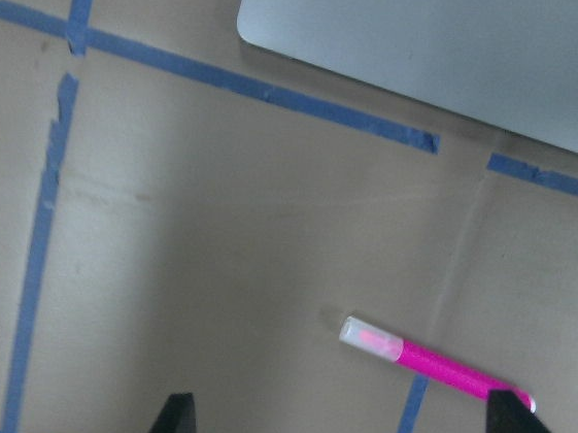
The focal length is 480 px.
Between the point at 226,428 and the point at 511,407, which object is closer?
the point at 511,407

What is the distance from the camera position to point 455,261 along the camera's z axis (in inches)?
11.30

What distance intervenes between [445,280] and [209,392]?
0.16 metres

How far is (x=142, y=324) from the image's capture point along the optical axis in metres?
0.29

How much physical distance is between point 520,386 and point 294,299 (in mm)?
159

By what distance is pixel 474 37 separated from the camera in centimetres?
25.8

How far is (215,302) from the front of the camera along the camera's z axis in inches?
11.24

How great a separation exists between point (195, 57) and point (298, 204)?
9.8cm

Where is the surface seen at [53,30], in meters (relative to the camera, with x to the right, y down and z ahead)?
(-0.125, -0.098, 0.258)

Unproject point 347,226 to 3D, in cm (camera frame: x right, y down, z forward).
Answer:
(3.5, 0.6, 28.1)

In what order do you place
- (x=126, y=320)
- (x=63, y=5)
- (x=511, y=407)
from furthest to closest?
1. (x=126, y=320)
2. (x=63, y=5)
3. (x=511, y=407)

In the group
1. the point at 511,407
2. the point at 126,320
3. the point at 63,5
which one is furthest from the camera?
the point at 126,320

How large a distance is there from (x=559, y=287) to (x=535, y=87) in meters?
0.12

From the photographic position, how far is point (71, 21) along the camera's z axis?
0.845 ft

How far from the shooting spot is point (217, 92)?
26.6 centimetres

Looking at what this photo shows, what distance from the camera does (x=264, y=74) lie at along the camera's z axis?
0.871 ft

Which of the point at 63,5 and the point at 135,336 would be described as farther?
the point at 135,336

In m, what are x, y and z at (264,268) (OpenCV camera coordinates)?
(-0.015, 0.031, 0.283)

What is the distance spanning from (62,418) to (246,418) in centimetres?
11.3

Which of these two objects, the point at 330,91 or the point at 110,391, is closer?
the point at 330,91

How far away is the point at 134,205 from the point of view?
27.5cm

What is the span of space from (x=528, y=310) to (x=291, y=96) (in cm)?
19.6

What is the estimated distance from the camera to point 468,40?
258 mm
